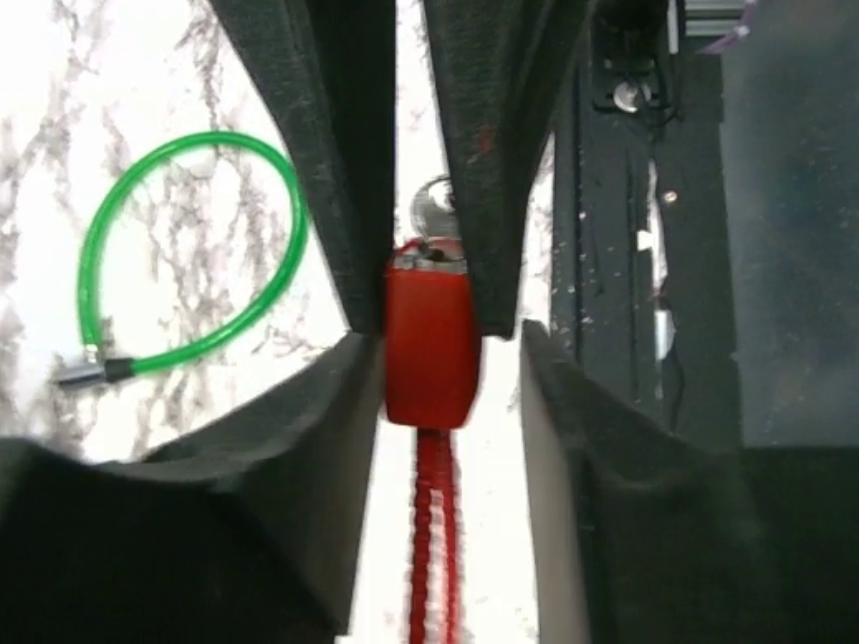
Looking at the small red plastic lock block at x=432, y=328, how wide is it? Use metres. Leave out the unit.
0.017
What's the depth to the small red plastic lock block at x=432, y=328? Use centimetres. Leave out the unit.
11.7
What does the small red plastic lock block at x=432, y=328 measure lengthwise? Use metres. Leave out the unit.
0.030
